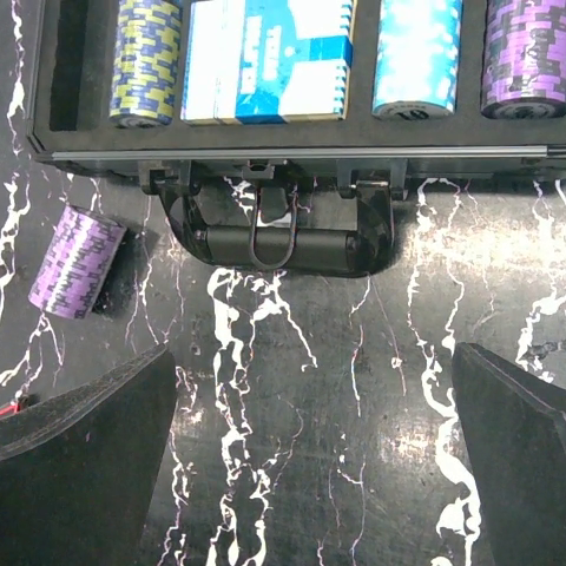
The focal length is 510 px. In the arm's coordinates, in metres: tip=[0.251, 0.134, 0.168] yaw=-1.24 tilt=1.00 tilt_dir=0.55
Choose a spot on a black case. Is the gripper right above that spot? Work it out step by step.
Black case: at (363, 152)
Going straight down, the gripper lands at: (403, 344)
Offset right in the picture: about -0.008 m
Offset up in the picture: about 0.095 m
Picture right, in the arm's axes = (cos(yaw), sin(yaw)) = (cos(-1.24), sin(-1.24)) = (0.325, -0.946)
Picture up, in the arm's axes = (-sin(yaw), cos(yaw)) = (0.946, 0.325)
Move = offset right * picture right + offset up * picture up = -0.008 * (0.325, -0.946) + 0.095 * (0.946, 0.325) = (0.087, 0.038) m
Target = tip + move = (0.251, 0.134) + (0.087, 0.038) = (0.338, 0.172) m
Distance to move = sqrt(0.087^2 + 0.038^2) = 0.095 m
Lined up (within 0.02 m)? 0.095 >= 0.02, so no
